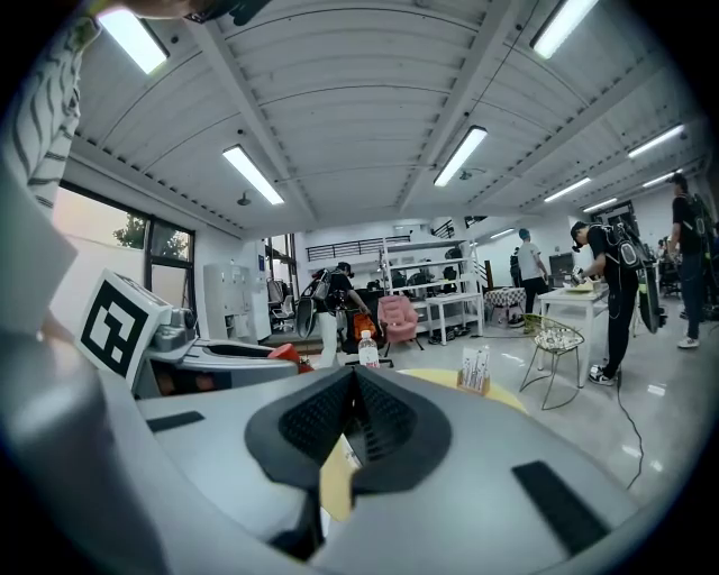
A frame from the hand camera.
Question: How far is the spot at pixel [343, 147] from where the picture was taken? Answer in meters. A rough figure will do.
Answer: 1.81 m

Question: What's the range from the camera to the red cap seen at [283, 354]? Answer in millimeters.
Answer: 151 mm

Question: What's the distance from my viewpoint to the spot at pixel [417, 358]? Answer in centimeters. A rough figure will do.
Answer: 217 cm

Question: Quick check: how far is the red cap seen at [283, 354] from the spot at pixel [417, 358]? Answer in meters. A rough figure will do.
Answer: 2.41 m

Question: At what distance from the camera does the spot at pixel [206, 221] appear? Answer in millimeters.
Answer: 2392 mm

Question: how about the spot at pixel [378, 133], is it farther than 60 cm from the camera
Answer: Yes

